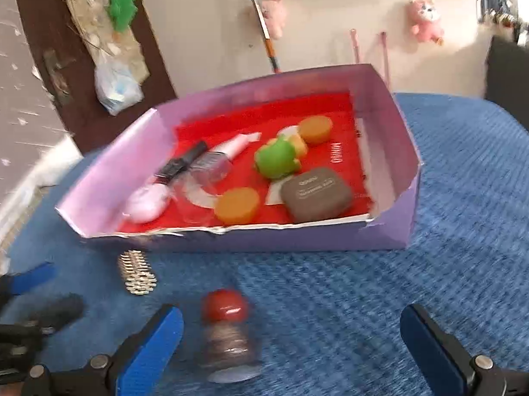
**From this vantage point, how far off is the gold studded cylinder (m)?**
0.176 m.

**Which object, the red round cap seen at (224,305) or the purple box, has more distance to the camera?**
The purple box.

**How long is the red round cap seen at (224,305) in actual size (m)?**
0.027 m.

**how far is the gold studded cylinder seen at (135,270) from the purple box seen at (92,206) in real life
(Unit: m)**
0.131 m.

